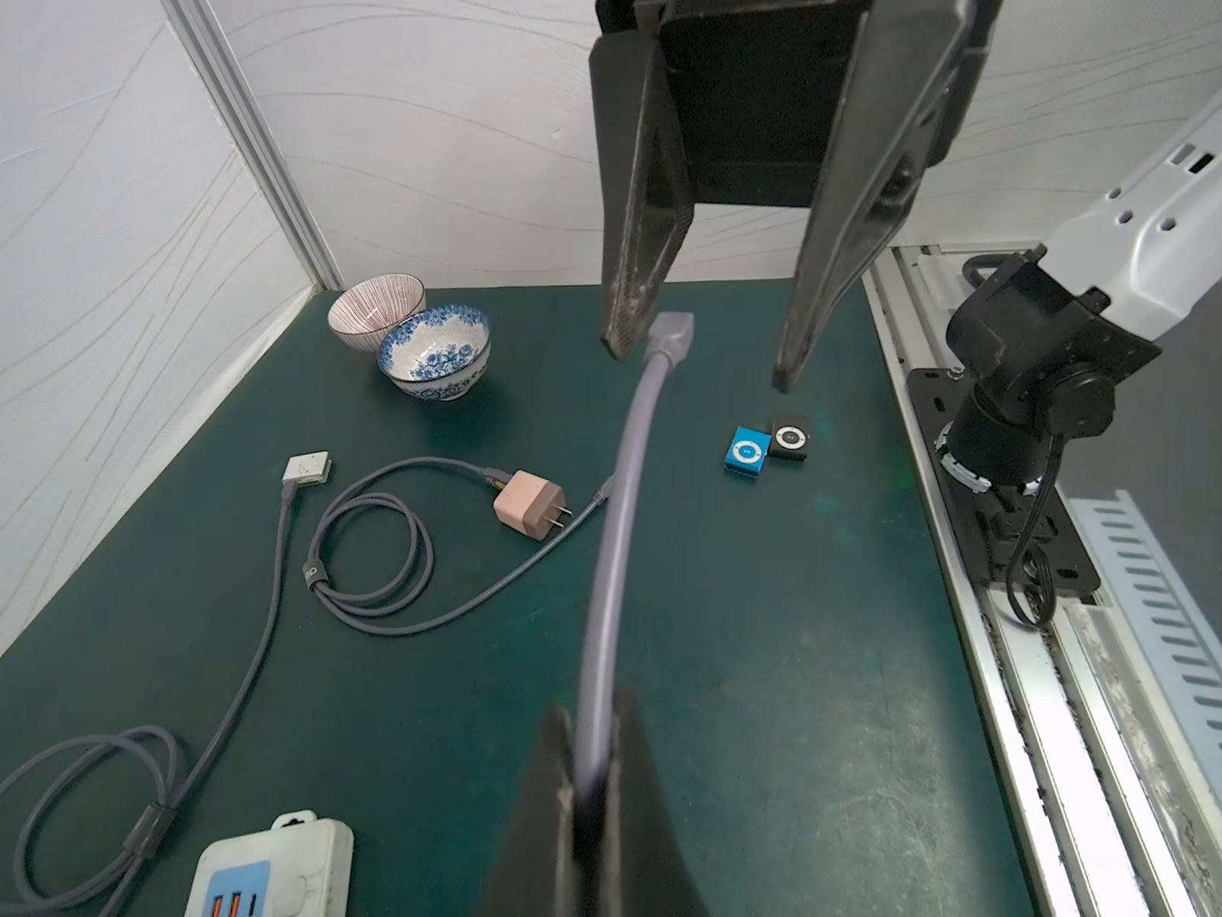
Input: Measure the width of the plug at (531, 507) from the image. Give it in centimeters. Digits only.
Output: 5.2
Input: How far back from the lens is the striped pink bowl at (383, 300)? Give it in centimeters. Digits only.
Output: 62.3
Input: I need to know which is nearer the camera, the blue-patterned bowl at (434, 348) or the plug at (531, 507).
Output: plug
